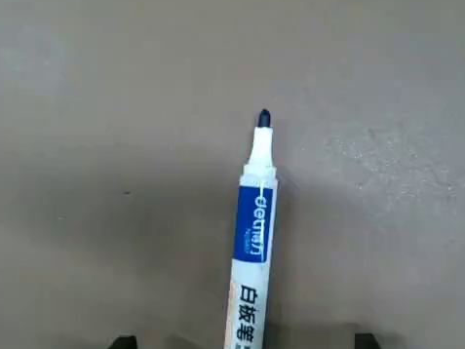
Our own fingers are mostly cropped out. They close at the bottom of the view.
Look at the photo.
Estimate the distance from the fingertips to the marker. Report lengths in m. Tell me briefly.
My estimate: 0.032 m.
